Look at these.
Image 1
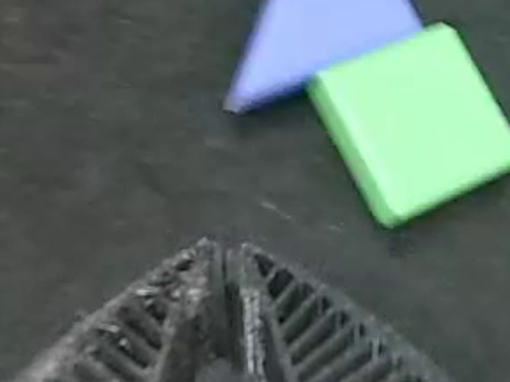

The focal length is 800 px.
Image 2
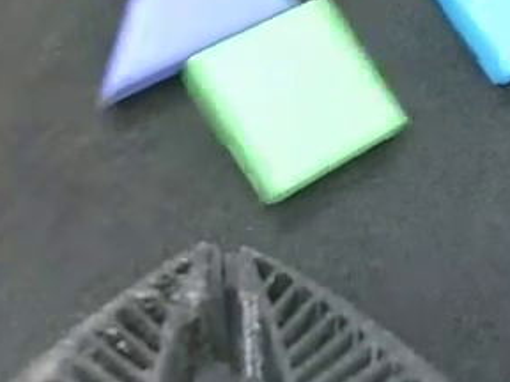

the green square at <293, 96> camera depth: 17 cm.
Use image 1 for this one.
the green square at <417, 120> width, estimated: 4 cm.
